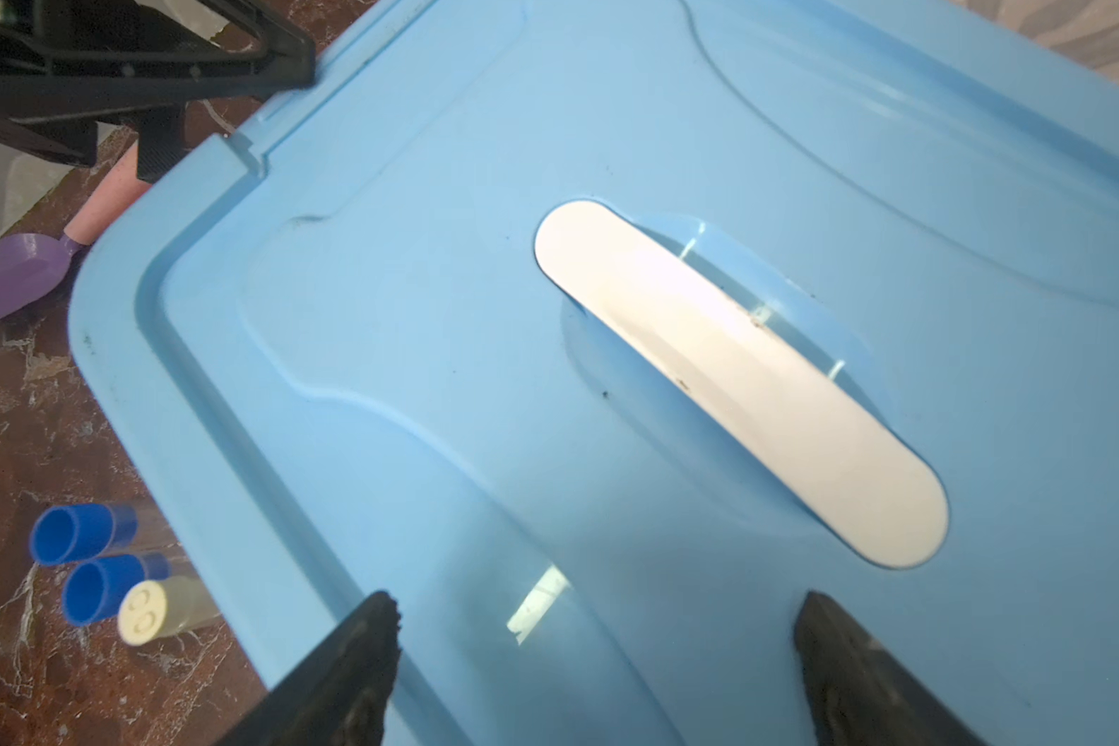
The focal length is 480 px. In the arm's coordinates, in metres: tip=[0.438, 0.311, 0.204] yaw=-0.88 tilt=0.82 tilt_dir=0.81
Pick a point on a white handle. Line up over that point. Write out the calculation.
White handle: at (861, 481)
Spot straight below the gripper: (593, 606)
Offset right in the picture ≈ 0.059 m
Offset up in the picture ≈ 0.024 m
Picture right, in the arm's axes = (cos(yaw), sin(yaw)) = (cos(-0.88), sin(-0.88)) = (0.637, -0.771)
Picture up, in the arm's axes = (-sin(yaw), cos(yaw)) = (0.771, 0.637)
Move = offset right * picture right + offset up * picture up = 0.059 * (0.637, -0.771) + 0.024 * (0.771, 0.637) = (0.056, -0.030) m
Goal = tip + move = (0.438, 0.311) + (0.056, -0.030) = (0.494, 0.281) m
Length of the move = sqrt(0.056^2 + (-0.030)^2) = 0.064 m
Lined up before moving (within 0.02 m)? 0.064 >= 0.02, so no
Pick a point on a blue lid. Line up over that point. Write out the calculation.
Blue lid: at (381, 419)
Spot straight below the gripper: (593, 606)
Offset right in the picture ≈ -0.055 m
Offset up in the picture ≈ 0.040 m
Picture right, in the arm's axes = (cos(yaw), sin(yaw)) = (cos(-0.88), sin(-0.88)) = (0.637, -0.771)
Picture up, in the arm's axes = (-sin(yaw), cos(yaw)) = (0.771, 0.637)
Move = offset right * picture right + offset up * picture up = -0.055 * (0.637, -0.771) + 0.040 * (0.771, 0.637) = (-0.004, 0.068) m
Goal = tip + move = (0.438, 0.311) + (-0.004, 0.068) = (0.434, 0.379) m
Length of the move = sqrt((-0.004)^2 + 0.068^2) = 0.068 m
Lined up before moving (within 0.02 m)? 0.068 >= 0.02, so no
